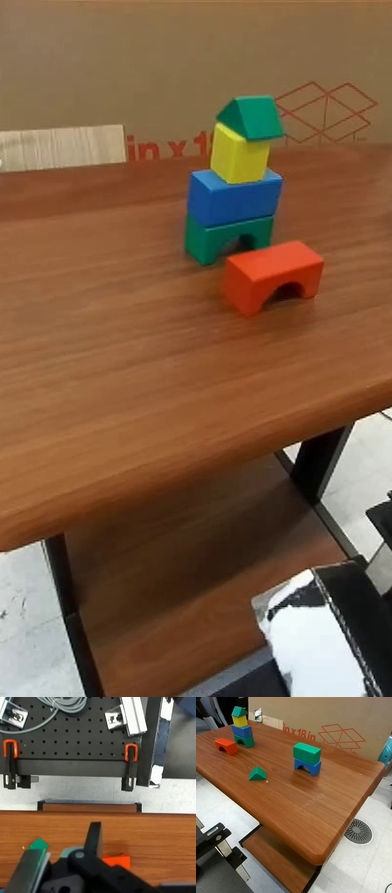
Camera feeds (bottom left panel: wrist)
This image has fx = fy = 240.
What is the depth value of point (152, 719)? Roughly 54 cm.
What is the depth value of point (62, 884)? Roughly 11 cm.
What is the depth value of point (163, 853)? Roughly 53 cm.
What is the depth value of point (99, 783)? Roughly 129 cm.
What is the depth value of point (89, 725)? Roughly 57 cm.
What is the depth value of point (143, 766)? Roughly 55 cm.
